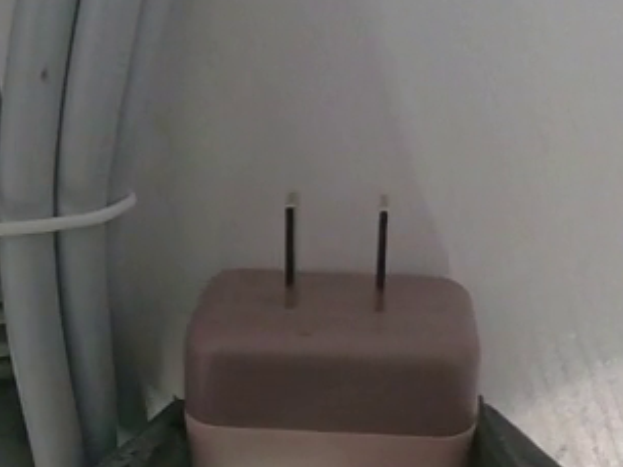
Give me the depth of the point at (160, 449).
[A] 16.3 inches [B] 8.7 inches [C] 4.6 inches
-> C
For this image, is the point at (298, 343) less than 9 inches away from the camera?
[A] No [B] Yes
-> B
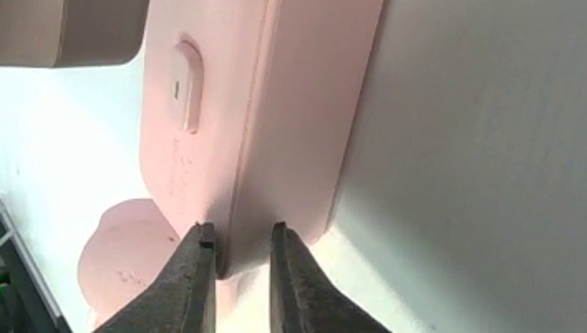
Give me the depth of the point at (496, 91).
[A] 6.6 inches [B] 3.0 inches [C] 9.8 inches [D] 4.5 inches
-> D
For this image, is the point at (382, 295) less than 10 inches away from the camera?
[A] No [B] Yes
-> B
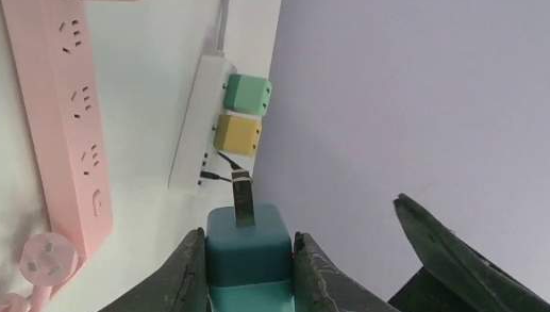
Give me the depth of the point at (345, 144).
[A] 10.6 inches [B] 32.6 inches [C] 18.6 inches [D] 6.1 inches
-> B
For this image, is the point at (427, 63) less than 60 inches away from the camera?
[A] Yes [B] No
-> A
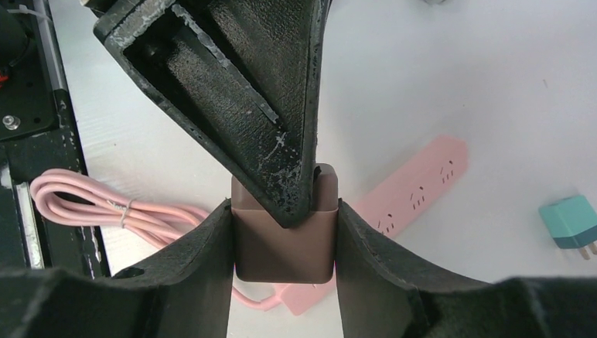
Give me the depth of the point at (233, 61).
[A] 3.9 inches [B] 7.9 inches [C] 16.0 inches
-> A
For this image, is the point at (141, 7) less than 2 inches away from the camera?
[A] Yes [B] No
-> B
